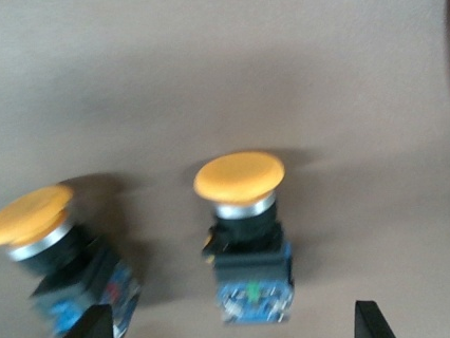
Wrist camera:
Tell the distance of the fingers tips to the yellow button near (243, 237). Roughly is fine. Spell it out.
three centimetres
